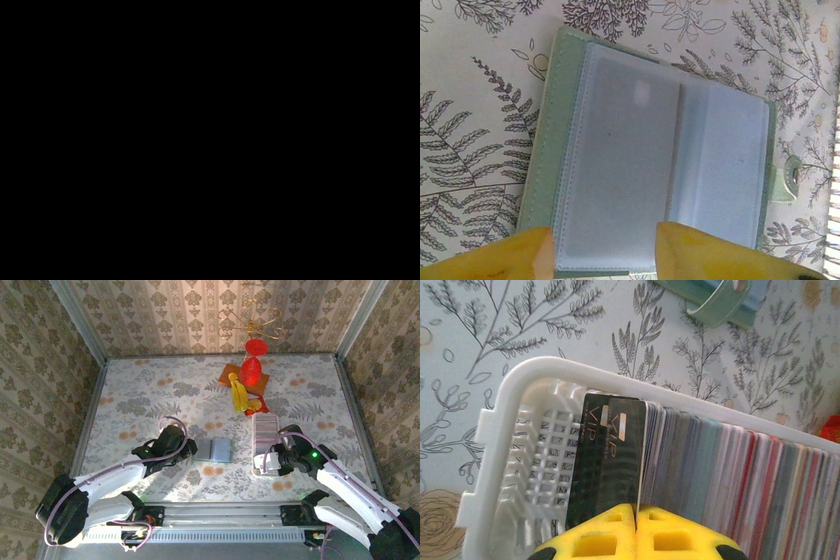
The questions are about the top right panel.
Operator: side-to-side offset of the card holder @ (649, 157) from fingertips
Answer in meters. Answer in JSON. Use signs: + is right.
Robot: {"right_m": 0.022}
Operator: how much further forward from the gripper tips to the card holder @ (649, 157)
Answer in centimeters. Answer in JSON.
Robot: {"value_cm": 7.2}
